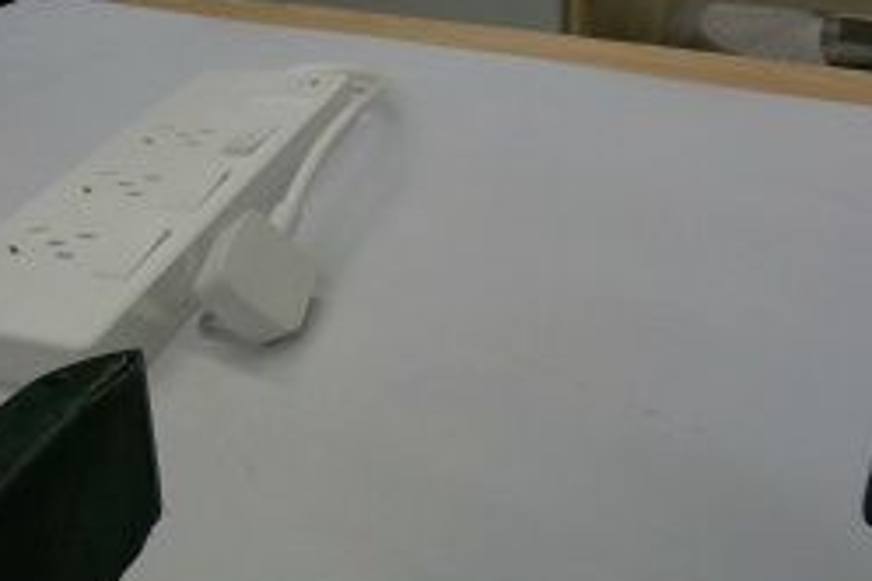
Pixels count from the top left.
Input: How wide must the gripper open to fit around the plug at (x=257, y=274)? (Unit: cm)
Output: 4 cm
